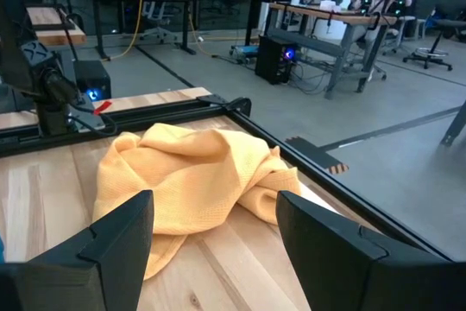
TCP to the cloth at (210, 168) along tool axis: 293 millimeters.
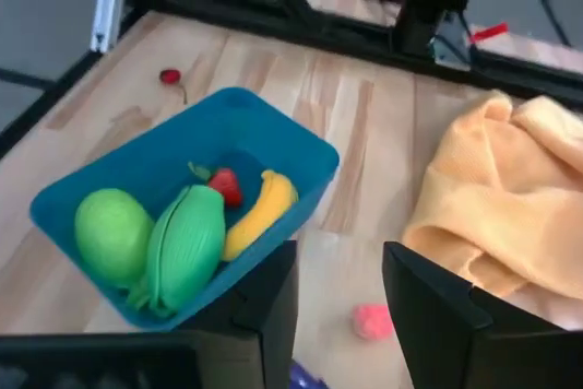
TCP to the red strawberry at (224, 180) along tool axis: 187 millimeters.
